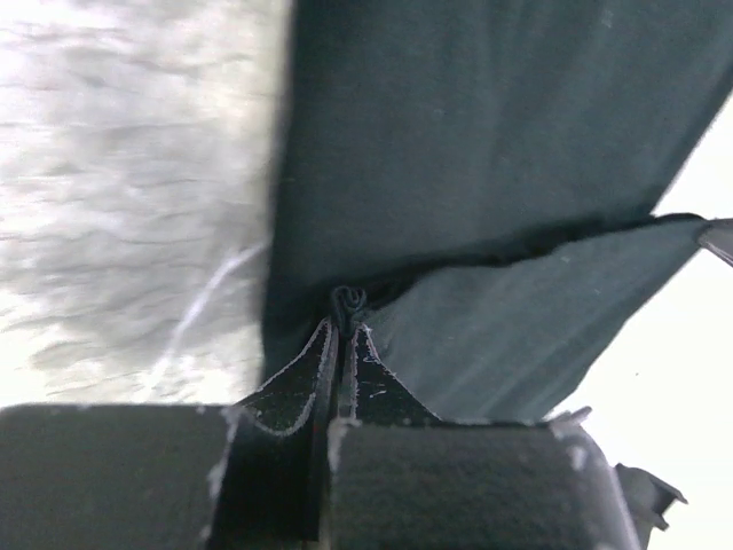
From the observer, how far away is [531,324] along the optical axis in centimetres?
27.2

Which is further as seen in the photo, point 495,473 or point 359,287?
point 359,287

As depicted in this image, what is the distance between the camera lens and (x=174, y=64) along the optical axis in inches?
3.75

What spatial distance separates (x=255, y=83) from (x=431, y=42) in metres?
0.05

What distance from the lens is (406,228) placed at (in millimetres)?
164

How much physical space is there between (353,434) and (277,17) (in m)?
0.10

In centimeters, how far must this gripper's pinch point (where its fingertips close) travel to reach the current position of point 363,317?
2.0

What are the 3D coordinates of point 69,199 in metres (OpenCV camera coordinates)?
(-0.066, -0.017, 0.099)

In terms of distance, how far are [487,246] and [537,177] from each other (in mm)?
38

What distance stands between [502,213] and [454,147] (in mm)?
57

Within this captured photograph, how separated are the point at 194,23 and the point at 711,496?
3.117 feet

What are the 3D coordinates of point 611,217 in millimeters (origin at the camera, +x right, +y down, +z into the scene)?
(145, -36, 263)

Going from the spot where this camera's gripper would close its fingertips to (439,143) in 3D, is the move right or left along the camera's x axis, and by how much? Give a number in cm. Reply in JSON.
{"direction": "right", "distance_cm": 3.1}

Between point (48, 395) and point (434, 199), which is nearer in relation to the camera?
point (48, 395)

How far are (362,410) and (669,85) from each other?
0.23 meters

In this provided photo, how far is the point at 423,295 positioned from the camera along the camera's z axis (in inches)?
7.47

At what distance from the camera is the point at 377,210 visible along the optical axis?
151 millimetres

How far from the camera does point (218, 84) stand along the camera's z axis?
0.10 m

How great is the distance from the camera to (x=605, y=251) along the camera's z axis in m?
0.26

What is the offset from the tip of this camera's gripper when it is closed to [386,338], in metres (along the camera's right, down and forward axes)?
(0.015, 0.008, 0.042)

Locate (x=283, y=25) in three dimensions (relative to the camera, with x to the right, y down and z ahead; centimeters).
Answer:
(-1.9, -5.9, 10.3)

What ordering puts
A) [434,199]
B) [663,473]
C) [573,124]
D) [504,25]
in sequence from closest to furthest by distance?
1. [504,25]
2. [434,199]
3. [573,124]
4. [663,473]

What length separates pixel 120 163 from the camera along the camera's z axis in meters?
0.10

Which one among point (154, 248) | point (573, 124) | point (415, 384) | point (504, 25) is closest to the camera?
point (154, 248)

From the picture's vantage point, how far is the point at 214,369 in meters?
0.16

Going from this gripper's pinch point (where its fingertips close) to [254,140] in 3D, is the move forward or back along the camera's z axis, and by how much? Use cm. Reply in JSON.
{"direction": "back", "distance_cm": 3.3}

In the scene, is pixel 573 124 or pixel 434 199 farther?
pixel 573 124
